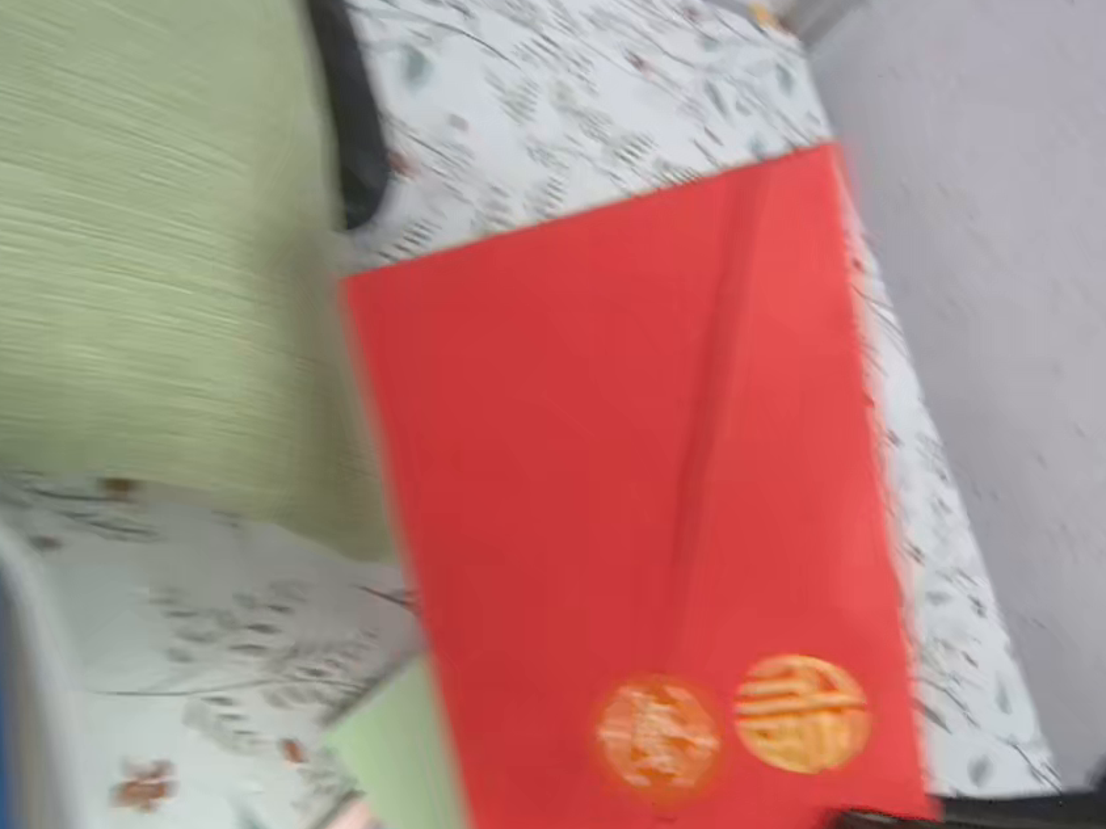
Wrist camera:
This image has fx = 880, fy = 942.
how wide would u say the gold seal at (803,710) is
Measure in inches.
1.0 in
What is the distance between the camera and the gold seal at (803,710)?
a) 4.9 in
b) 7.0 in
b) 7.0 in
